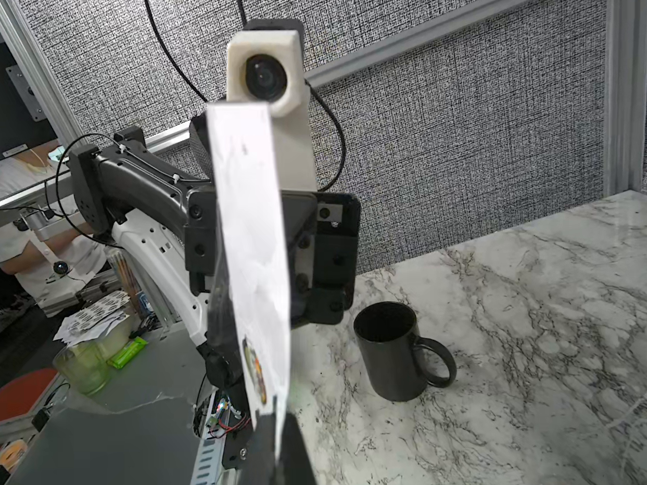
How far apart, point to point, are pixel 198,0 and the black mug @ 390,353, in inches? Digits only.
26.0
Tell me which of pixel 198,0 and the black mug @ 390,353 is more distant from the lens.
pixel 198,0
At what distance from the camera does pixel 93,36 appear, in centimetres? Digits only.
62.4
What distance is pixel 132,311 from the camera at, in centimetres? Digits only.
84.4
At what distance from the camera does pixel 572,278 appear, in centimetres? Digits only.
62.3
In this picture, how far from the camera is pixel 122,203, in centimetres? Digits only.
41.8
